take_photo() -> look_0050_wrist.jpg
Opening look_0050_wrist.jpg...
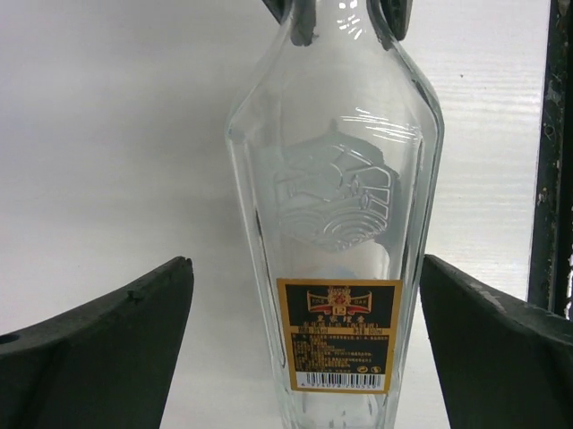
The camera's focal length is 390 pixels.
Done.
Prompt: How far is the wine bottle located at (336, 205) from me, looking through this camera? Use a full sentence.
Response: The camera's distance to the wine bottle located at (336, 205) comes out to 11.7 centimeters.

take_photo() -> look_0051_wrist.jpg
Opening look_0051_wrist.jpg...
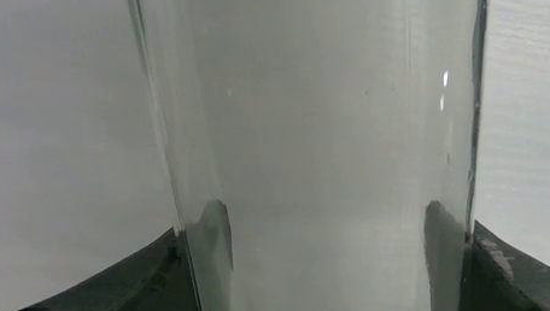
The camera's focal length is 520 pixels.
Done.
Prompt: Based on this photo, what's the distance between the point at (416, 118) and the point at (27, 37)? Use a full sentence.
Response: The segment joining the point at (416, 118) and the point at (27, 37) has a length of 18.0 centimeters.

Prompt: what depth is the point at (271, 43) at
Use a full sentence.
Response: The point at (271, 43) is at a depth of 22.4 centimeters.

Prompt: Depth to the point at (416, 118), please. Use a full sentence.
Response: Looking through the camera, the point at (416, 118) is about 22.8 centimeters away.

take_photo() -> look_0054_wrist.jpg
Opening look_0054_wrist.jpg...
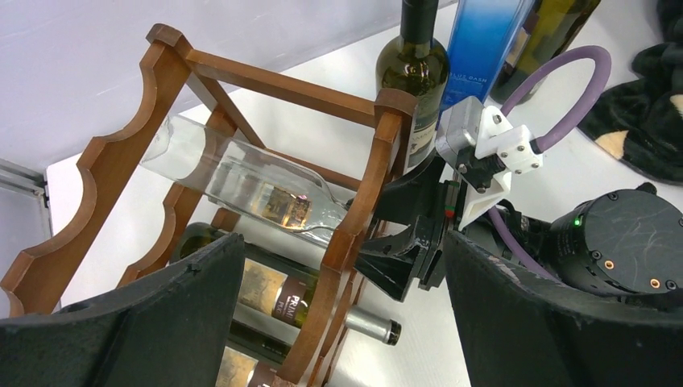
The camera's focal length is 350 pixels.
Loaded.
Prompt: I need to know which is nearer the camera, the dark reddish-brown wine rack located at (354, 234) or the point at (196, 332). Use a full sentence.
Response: Between the dark reddish-brown wine rack located at (354, 234) and the point at (196, 332), the one closer to the camera is the point at (196, 332).

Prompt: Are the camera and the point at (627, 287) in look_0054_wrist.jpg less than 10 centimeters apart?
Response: no

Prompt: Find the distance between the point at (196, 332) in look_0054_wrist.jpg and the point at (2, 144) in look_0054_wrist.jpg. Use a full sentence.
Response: The point at (2, 144) in look_0054_wrist.jpg lies at a distance from the point at (196, 332) in look_0054_wrist.jpg of about 63.4 centimeters.

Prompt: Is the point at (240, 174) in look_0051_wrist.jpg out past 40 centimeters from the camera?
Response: no

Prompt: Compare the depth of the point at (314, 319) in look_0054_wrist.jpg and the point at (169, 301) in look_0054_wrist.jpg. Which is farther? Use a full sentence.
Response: In terms of distance to the camera, between the point at (314, 319) in look_0054_wrist.jpg and the point at (169, 301) in look_0054_wrist.jpg the larger belongs to the point at (314, 319) in look_0054_wrist.jpg.

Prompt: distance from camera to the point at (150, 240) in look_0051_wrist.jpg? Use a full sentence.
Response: Seen from the camera, the point at (150, 240) in look_0051_wrist.jpg lies at a depth of 25.0 centimeters.

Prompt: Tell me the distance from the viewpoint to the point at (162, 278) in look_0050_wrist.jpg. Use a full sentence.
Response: The distance from the camera to the point at (162, 278) in look_0050_wrist.jpg is 12.0 centimeters.

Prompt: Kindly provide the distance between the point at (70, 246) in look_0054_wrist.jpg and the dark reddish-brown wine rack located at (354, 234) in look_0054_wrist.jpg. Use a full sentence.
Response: The point at (70, 246) in look_0054_wrist.jpg and the dark reddish-brown wine rack located at (354, 234) in look_0054_wrist.jpg are 22.0 centimeters apart.

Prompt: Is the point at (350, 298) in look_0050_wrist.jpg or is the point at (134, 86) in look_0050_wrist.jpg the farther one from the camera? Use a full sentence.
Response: When the point at (350, 298) in look_0050_wrist.jpg and the point at (134, 86) in look_0050_wrist.jpg are compared by camera distance, the farther is the point at (134, 86) in look_0050_wrist.jpg.

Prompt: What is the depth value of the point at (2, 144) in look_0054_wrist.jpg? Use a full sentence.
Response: From where the picture was taken, the point at (2, 144) in look_0054_wrist.jpg is about 51.2 centimeters away.

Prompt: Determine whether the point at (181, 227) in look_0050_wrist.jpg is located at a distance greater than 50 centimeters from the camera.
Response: no

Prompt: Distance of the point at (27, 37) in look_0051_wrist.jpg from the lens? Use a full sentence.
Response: The point at (27, 37) in look_0051_wrist.jpg has a depth from the camera of 24.9 centimeters.

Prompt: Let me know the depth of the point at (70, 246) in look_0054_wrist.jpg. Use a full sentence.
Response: The point at (70, 246) in look_0054_wrist.jpg lies at roughly 26.4 centimeters from the camera.

